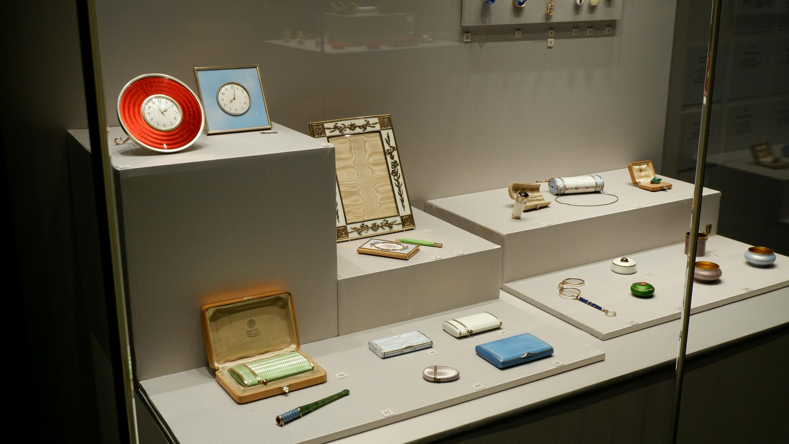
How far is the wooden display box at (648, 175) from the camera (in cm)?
167.5
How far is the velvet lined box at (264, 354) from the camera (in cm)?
105.5
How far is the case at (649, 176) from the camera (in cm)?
167.5
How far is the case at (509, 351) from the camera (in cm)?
111.6
